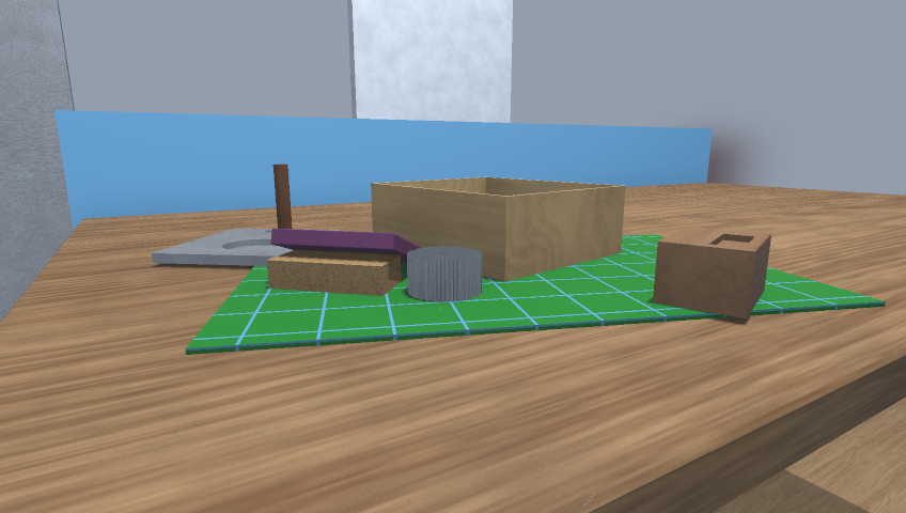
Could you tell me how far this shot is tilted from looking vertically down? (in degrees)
Around 78°
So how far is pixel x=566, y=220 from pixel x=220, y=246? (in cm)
Around 27.0 cm
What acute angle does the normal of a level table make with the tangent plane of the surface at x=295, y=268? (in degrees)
Around 0°
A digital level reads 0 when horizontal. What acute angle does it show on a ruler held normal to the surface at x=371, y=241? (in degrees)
Around 19°
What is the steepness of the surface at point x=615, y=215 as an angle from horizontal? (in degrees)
Around 90°
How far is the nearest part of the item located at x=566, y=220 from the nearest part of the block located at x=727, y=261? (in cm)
Around 7.3 cm
